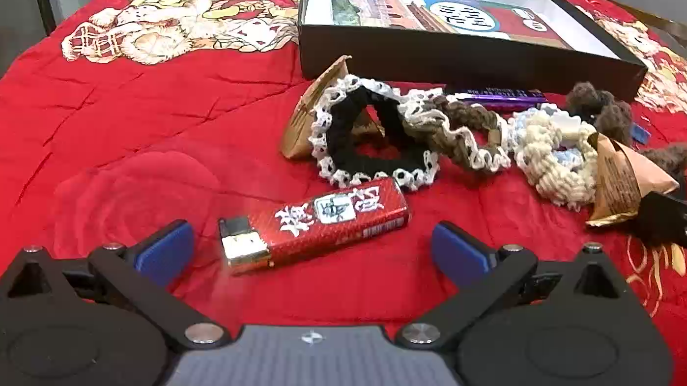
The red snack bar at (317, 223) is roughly 2.2 cm across.
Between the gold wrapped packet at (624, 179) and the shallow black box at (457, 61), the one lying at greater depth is the shallow black box.
